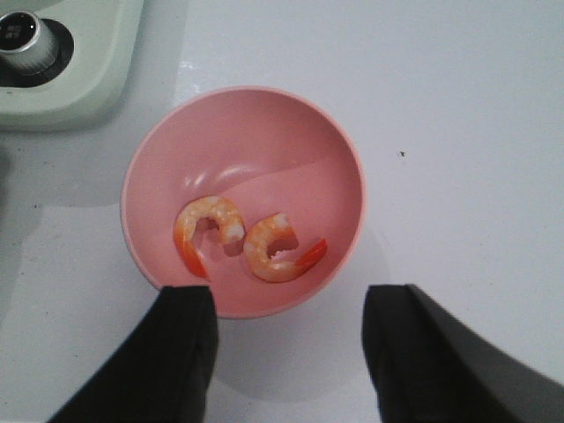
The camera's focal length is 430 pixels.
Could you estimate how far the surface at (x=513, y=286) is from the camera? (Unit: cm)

26.6 cm

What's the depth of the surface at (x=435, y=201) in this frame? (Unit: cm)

28.6 cm

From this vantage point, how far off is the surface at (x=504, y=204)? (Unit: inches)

11.2 in

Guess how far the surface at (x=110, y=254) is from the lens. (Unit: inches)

11.3 in

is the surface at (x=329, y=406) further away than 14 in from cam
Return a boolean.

false

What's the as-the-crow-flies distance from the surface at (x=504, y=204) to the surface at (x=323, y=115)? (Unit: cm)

13.7 cm

